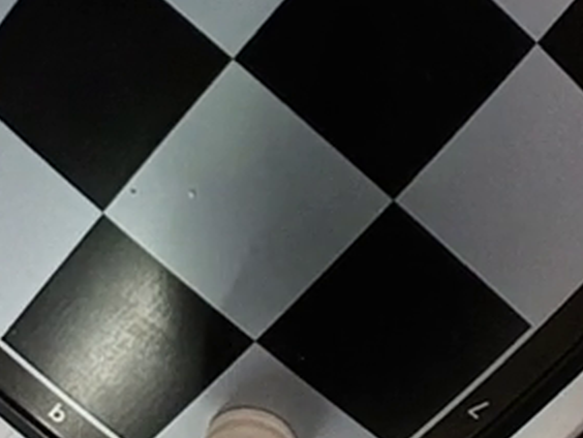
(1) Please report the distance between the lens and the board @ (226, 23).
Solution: Roughly 9.9 cm.
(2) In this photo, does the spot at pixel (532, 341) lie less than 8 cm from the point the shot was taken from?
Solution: No.
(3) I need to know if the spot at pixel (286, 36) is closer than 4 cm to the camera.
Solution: No.
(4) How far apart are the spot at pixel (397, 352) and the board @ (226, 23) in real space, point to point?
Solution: Roughly 5.8 cm.
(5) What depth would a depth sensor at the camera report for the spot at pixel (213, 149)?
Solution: Roughly 10.4 cm.
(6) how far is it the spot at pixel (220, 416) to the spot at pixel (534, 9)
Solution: Roughly 8.1 cm.
